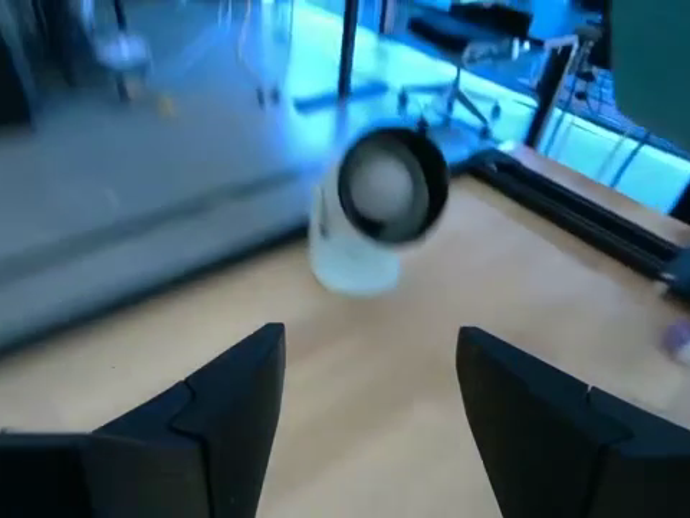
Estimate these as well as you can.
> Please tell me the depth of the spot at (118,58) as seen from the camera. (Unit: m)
2.99 metres
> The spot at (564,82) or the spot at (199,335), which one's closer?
The spot at (199,335)
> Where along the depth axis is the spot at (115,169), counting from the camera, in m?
2.25 metres
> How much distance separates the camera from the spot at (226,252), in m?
0.52 metres
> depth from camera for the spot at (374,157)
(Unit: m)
0.43 metres
